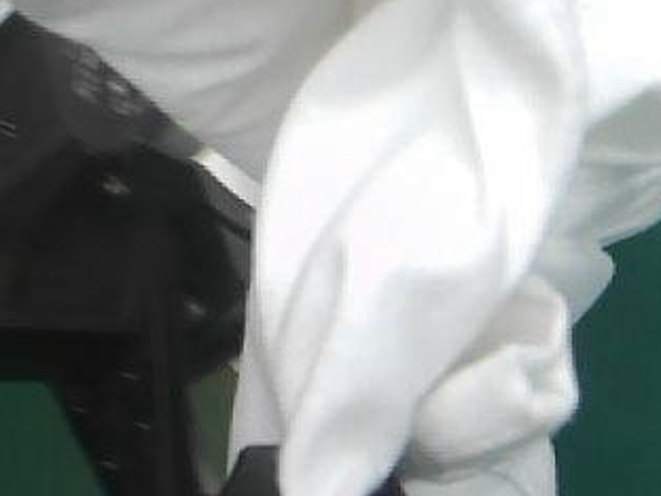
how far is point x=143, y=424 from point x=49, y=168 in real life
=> 5.5 centimeters
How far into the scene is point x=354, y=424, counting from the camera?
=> 10.9 centimeters
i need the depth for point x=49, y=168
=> 20.5 centimeters
